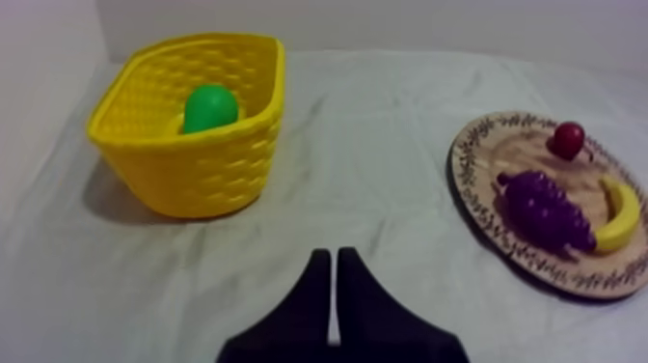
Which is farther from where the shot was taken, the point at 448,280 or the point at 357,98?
the point at 357,98

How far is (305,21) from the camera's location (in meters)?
0.64

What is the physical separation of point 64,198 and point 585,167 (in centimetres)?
71.6

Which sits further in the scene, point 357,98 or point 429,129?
point 357,98

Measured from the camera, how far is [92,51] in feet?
1.83

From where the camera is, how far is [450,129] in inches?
19.86

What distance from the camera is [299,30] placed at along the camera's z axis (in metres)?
0.65

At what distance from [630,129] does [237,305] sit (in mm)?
759

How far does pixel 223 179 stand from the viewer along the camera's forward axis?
331mm

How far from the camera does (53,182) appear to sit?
0.40 meters

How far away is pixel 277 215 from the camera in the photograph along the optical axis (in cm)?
38.0

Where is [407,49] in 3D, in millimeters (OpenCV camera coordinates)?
(165, -266, 691)

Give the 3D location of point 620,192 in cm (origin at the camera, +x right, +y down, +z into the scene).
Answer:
(39.3, 1.1, 37.8)

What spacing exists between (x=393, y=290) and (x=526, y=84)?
0.54 meters

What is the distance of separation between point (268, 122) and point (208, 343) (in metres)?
0.19

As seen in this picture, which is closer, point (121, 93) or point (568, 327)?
point (568, 327)

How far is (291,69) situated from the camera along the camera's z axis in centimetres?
61.8

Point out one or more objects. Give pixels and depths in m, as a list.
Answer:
- yellow basket (193, 174): 0.316 m
- pear (209, 109): 0.380 m
- grapes (545, 209): 0.335 m
